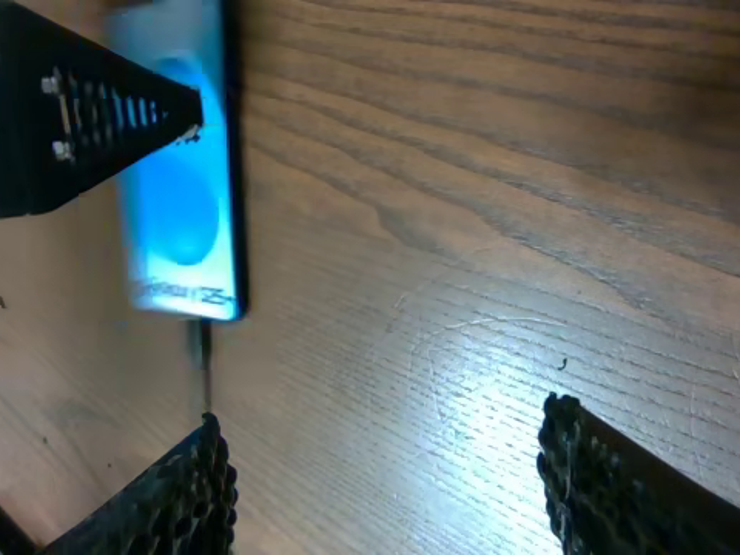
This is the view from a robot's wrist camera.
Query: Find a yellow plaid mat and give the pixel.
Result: I can't answer that: there isn't a yellow plaid mat in the photo.
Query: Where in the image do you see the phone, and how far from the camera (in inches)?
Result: (x=182, y=208), 9.9 inches
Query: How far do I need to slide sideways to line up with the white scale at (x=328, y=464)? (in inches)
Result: I don't see the white scale anywhere in the frame.
